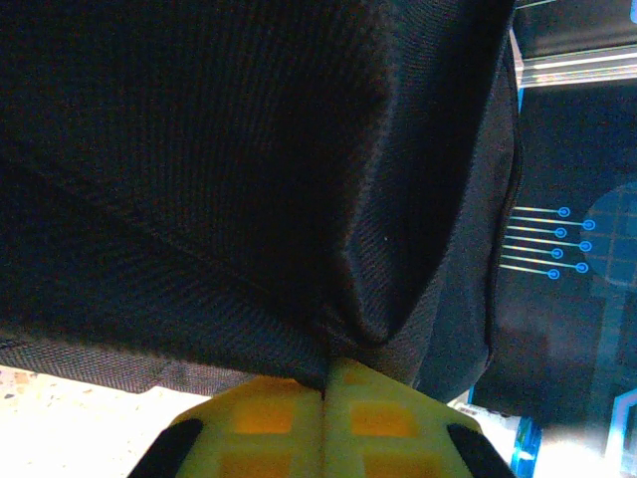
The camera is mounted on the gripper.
| depth reading for the spot at pixel (223, 413) | 2.6 inches |
| the spot at pixel (292, 187) range from camera | 3.0 inches |
| farther target (the spot at pixel (260, 153), the spot at pixel (523, 323)) | The spot at pixel (523, 323) |
| the spot at pixel (319, 82) distance from lens | 2.6 inches |
| sensor-to-spot at pixel (309, 254) distance | 3.2 inches |
| the spot at pixel (315, 331) observed depth | 3.2 inches |
